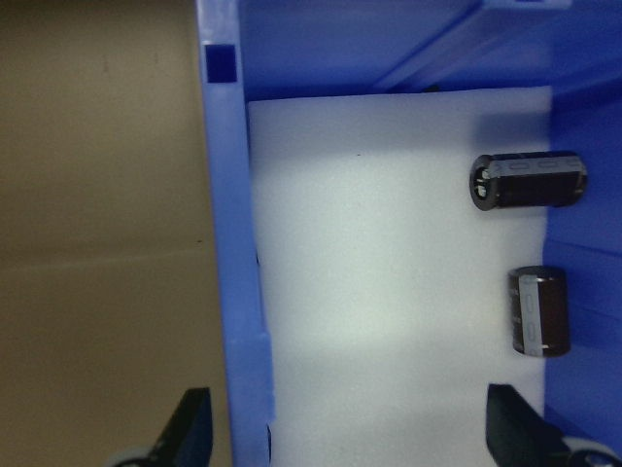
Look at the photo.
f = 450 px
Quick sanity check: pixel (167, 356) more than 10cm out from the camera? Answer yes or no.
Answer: yes
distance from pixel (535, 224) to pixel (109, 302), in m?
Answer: 0.263
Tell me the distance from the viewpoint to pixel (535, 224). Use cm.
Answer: 28.3
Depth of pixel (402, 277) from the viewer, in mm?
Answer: 276
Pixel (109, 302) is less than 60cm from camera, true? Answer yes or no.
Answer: yes
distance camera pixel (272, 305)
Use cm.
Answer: 26.4
